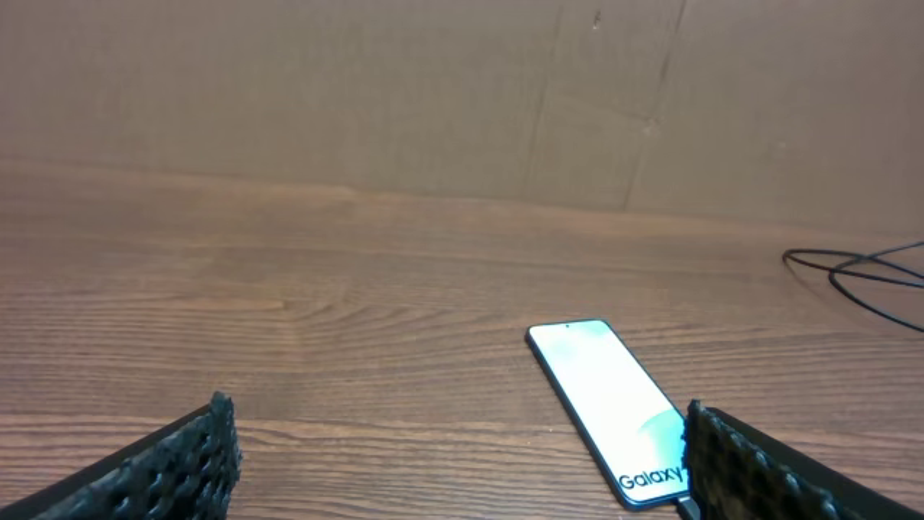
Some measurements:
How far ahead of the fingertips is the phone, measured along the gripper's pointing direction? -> Approximately 16.5 centimetres.
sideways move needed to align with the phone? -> Right 11.1 centimetres.
